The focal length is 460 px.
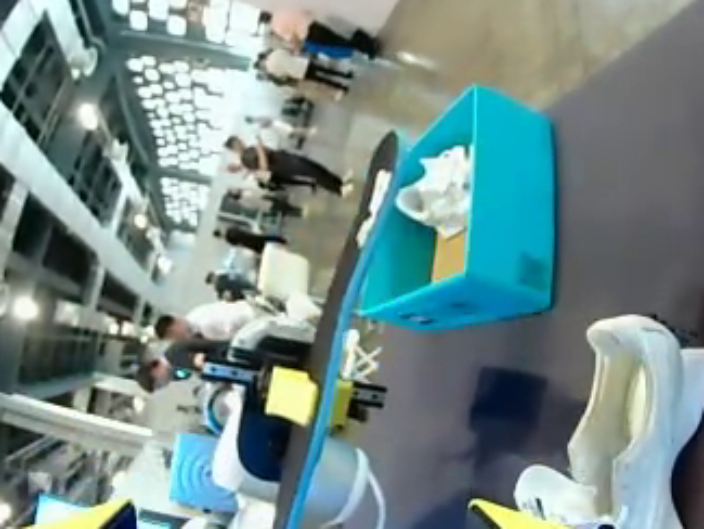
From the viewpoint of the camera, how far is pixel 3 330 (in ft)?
17.648

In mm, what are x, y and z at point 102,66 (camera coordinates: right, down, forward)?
(-4112, -3636, 6539)

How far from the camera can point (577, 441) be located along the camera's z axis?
0.323 meters

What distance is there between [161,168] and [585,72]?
23.460 feet

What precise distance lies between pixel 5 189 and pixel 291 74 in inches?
174.66

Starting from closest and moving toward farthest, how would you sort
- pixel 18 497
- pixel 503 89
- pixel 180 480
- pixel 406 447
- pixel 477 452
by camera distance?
pixel 477 452, pixel 406 447, pixel 503 89, pixel 180 480, pixel 18 497

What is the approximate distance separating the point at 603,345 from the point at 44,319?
803.0cm

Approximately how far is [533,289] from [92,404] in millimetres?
7816

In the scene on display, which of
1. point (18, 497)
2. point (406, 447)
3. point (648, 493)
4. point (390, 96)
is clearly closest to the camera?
point (648, 493)

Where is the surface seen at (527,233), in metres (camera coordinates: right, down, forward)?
(0.229, -0.047, 0.567)

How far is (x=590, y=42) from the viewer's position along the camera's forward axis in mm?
1683

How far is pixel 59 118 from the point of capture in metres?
5.724

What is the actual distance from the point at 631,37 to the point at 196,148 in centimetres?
707.8

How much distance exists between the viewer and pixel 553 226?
58.8 centimetres

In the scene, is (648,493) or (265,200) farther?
(265,200)

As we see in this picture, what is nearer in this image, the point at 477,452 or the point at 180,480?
the point at 477,452

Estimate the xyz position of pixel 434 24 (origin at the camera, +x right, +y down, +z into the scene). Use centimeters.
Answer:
(80.0, -225.0, 380.1)

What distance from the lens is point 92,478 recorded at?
5.744 m

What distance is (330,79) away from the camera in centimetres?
637.3

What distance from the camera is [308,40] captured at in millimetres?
5768

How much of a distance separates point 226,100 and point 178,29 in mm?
1508

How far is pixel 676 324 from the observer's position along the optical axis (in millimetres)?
362

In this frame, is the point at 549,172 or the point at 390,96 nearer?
the point at 549,172
